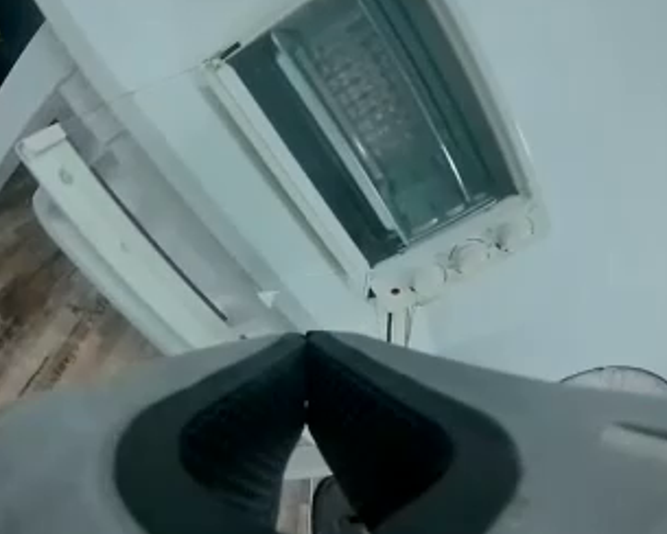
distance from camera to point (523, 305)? 47.8 inches
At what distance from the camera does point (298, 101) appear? 13.3 inches
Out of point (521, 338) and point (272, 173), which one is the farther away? point (521, 338)
